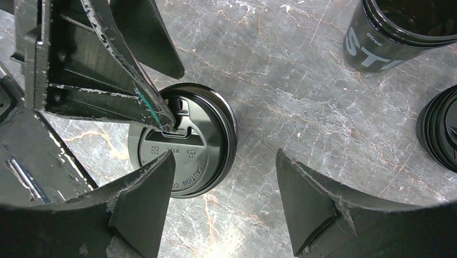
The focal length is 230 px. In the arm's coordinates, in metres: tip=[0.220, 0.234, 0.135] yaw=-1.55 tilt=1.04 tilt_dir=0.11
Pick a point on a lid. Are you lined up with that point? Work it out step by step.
Lid: at (200, 141)
Going straight down, the gripper lands at: (231, 157)
Offset right in the picture ≈ -0.022 m
Offset up in the picture ≈ 0.011 m
Picture right, in the arm's axes = (cos(yaw), sin(yaw)) = (cos(-1.55), sin(-1.55)) = (0.021, -1.000)
Picture up, in the arm's axes = (-sin(yaw), cos(yaw)) = (1.000, 0.021)
Move = offset right × picture right + offset up × picture up = -0.022 × (0.021, -1.000) + 0.011 × (1.000, 0.021) = (0.011, 0.022) m
Target = tip + move = (0.220, 0.234) + (0.011, 0.022) = (0.231, 0.256) m
Distance to move = √(0.011² + 0.022²) = 0.025 m
Lined up (within 0.02 m)? 0.025 ≥ 0.02, so no
